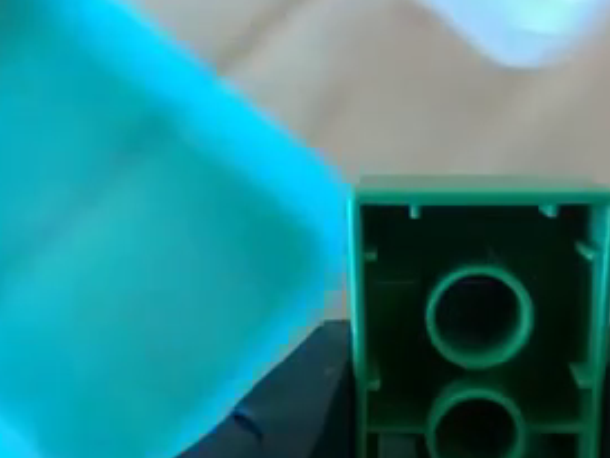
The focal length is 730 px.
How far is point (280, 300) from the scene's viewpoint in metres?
0.23

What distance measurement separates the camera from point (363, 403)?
86 mm

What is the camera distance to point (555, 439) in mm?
86

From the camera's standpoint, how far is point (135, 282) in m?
0.24

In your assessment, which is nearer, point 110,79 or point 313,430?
point 313,430

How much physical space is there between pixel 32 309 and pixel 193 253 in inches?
2.14

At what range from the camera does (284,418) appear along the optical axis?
74mm

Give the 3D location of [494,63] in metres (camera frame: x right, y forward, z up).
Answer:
(0.065, 0.240, 0.056)

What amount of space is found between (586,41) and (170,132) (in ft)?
0.47

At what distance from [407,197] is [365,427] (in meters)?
0.03

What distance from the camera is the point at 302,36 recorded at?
0.824 feet

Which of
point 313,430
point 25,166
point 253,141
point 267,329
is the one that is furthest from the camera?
point 25,166

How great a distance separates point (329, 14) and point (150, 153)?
0.252 feet

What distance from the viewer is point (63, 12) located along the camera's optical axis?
26.1 cm

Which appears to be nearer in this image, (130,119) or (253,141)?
(253,141)

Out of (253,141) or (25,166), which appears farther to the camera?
(25,166)

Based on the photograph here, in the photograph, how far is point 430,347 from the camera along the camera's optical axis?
0.09m

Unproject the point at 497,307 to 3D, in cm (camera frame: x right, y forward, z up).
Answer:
(2.4, 8.7, -1.0)

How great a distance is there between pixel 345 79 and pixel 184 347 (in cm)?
10.3

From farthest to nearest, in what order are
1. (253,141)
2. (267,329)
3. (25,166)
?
(25,166)
(267,329)
(253,141)

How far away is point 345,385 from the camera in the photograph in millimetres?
84

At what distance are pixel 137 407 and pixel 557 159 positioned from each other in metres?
0.16

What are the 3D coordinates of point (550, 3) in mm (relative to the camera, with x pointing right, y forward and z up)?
(62, 176, 57)
